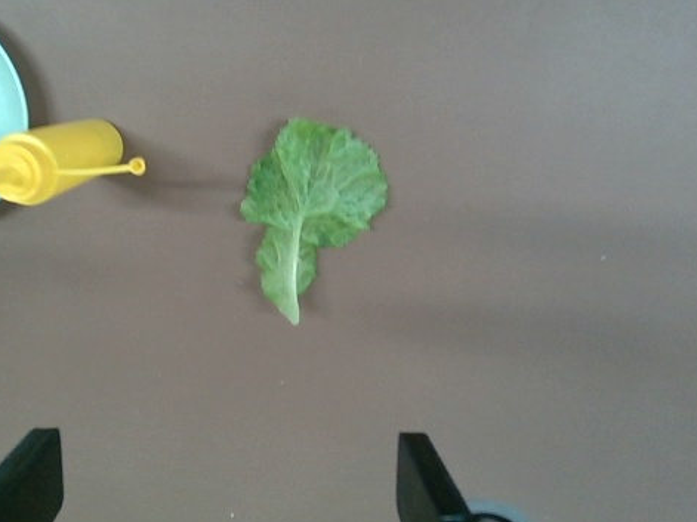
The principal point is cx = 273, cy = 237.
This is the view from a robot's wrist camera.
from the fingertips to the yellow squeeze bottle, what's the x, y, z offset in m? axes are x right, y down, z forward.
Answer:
(-0.140, -0.106, 0.199)
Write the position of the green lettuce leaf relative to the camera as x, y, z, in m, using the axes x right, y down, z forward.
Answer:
(0.038, -0.039, 0.489)
